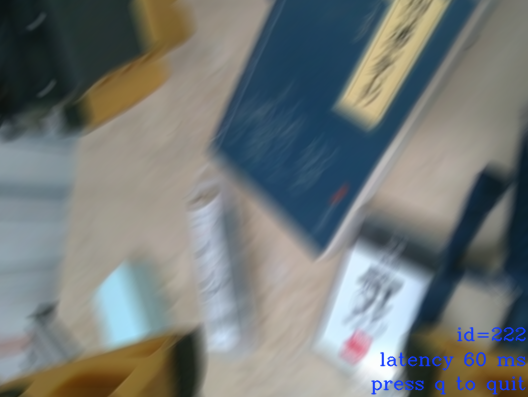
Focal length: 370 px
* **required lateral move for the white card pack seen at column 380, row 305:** right
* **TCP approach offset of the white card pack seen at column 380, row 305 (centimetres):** 8
